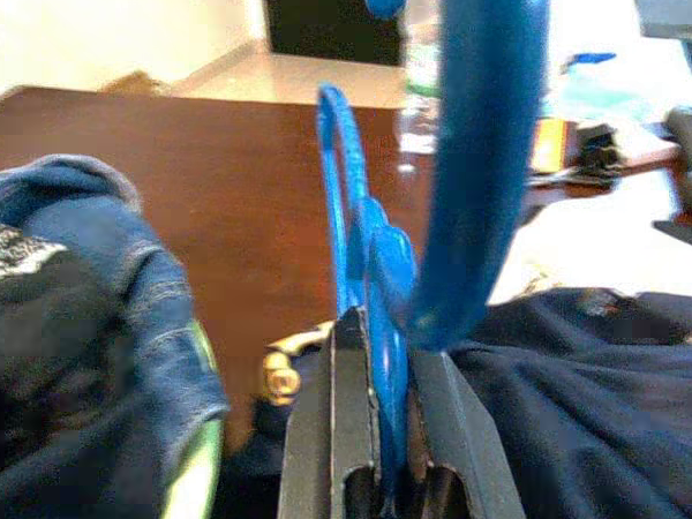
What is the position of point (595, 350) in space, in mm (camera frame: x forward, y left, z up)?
(236, -121, -44)

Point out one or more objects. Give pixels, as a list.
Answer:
- blue hanger (367, 277)

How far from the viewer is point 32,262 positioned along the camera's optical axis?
201mm

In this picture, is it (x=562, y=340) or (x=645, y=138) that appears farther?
(x=645, y=138)

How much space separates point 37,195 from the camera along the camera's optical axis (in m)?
0.26

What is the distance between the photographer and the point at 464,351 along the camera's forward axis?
0.677 ft

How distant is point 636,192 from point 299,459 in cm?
51.6

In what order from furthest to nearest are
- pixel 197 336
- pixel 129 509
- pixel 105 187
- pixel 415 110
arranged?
pixel 415 110 > pixel 105 187 > pixel 197 336 > pixel 129 509

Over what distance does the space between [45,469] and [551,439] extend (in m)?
0.16

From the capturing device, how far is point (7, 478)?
12.7 centimetres

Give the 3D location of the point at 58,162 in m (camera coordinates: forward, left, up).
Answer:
(0.273, 0.168, 0.057)

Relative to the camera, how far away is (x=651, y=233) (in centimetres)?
28.9

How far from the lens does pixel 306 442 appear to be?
0.07 meters

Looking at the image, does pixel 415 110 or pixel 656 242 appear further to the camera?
pixel 415 110

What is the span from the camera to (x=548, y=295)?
10.82 inches

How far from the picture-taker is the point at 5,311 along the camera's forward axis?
6.24 inches

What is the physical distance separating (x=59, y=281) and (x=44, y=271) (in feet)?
0.04
